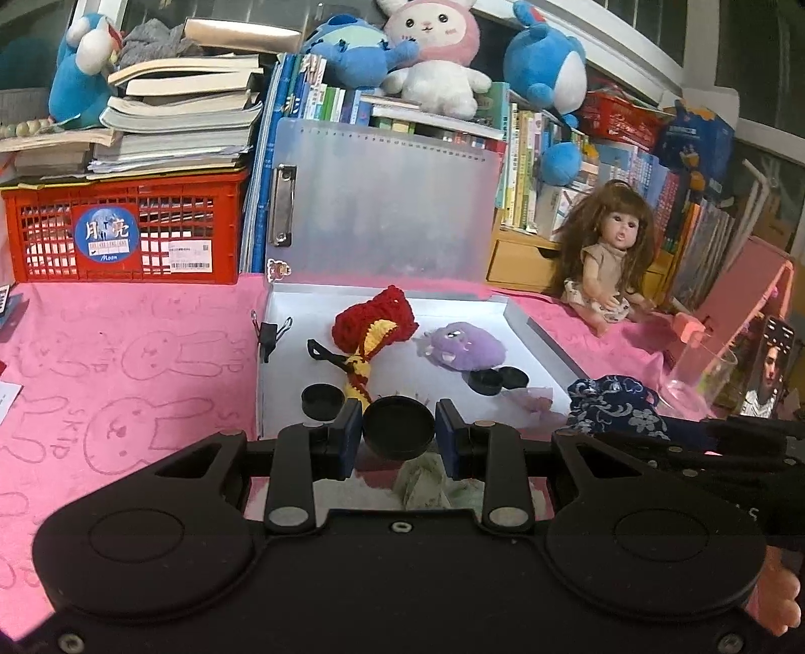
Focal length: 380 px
1. If both were moved onto an empty tray, which would take up less of its surface, the doll seen at x=608, y=232 or the purple plush seen at x=459, y=346?
A. the doll
B. the purple plush
B
2. At the same distance, could all of the purple plush seen at x=459, y=346 be captured in a frame sized to just contain the doll seen at x=608, y=232?
A. no
B. yes
B
3. Suppose the picture is rotated 270 degrees counterclockwise. Is the doll seen at x=608, y=232 then in the bottom or top half?
A. top
B. bottom
B
4. Would a line sliding down from the top of the photo reach the purple plush seen at x=459, y=346 before the doll seen at x=608, y=232?
A. yes
B. no
B
5. Which side of the purple plush seen at x=459, y=346, left or right in the camera view, faces away from the doll seen at x=608, y=232?
A. right
B. left
B
